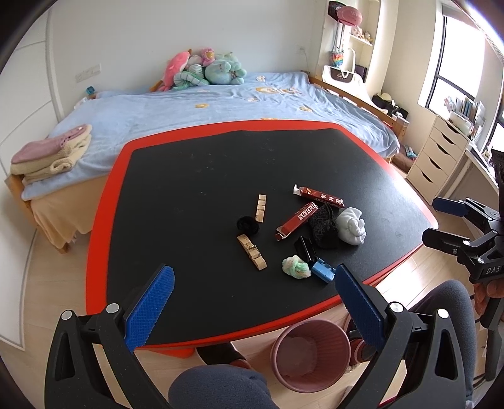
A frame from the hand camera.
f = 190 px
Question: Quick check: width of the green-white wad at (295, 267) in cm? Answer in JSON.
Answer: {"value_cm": 3.1}

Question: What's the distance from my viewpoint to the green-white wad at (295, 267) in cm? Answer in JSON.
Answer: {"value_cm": 23.0}

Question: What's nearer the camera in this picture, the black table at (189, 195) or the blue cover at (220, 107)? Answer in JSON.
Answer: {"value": "black table"}

